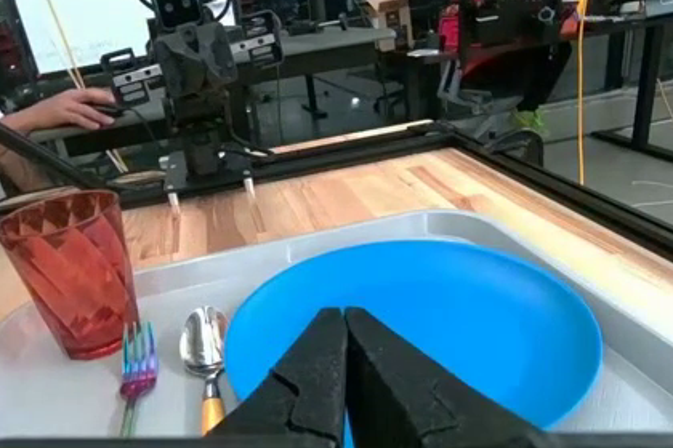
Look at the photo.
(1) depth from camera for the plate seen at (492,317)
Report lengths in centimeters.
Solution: about 37.2 cm
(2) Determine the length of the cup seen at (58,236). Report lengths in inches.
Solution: about 5.0 in
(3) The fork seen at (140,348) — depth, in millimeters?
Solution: about 390 mm
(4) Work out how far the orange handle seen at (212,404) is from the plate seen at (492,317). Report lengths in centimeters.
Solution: about 20.5 cm
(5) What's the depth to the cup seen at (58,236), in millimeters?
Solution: about 344 mm
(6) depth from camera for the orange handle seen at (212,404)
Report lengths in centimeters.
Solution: about 32.8 cm
